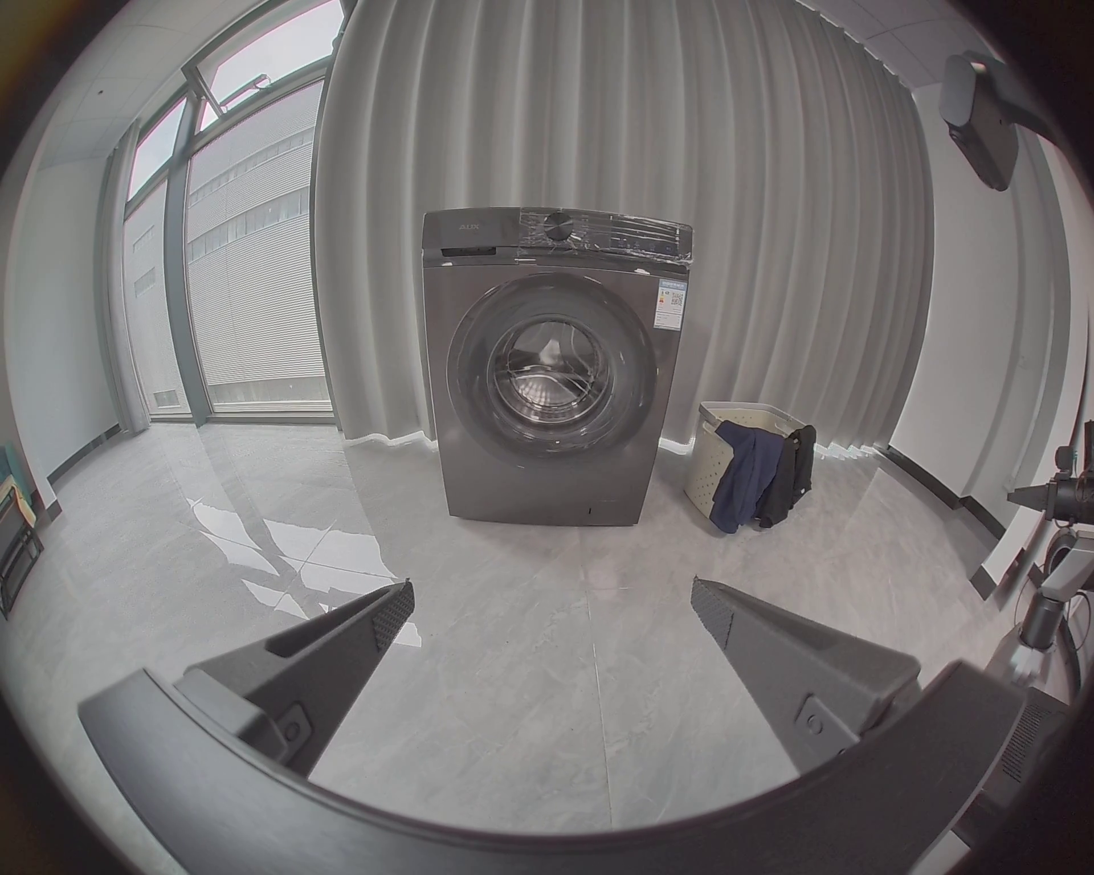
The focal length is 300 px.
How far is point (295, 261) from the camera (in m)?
1.08
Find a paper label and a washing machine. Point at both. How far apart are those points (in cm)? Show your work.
Paper label: at (670, 293), depth ≈ 58.9 cm
Washing machine: at (552, 311), depth ≈ 62.2 cm
Gap in the image plane ≈ 26.3 cm
Depth gap = 62.2 - 58.9 = 3.3 cm
Straight-line distance = √(gap in the image plane² + depth gap²) = √(26.3² + 3.3²) = 26.5 cm
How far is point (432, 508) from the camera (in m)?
0.95
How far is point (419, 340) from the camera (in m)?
1.10
